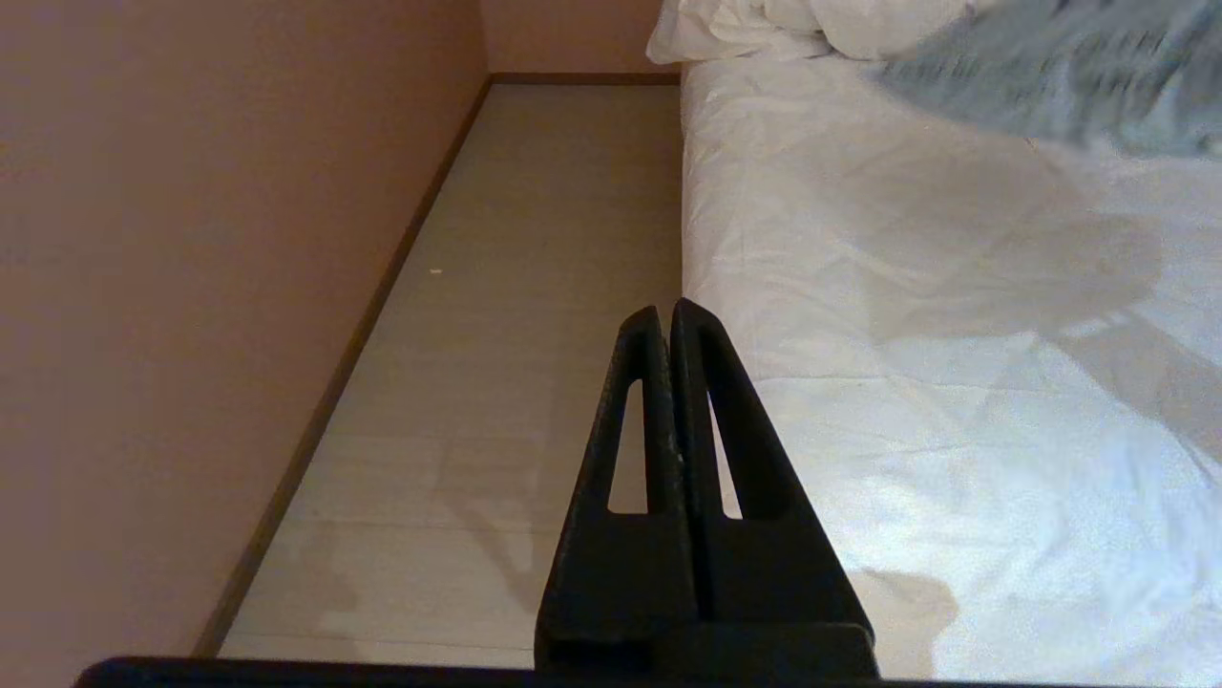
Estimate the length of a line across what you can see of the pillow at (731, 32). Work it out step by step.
Real size ≈ 31.4 cm
Edges: (654, 32), (817, 32)
Size in pixels = 817 - 654 = 163 px
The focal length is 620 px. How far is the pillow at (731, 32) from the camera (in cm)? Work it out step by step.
Depth = focal length * real size / size in pixels = 620 * 31.4 / 163 = 119.4 cm
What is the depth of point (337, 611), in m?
1.02
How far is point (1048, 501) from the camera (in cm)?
49.0
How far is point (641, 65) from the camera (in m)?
2.43
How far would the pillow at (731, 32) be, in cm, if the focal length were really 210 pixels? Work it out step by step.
Depth = focal length * real size / size in pixels = 210 * 31.4 / 163 = 40.5 cm
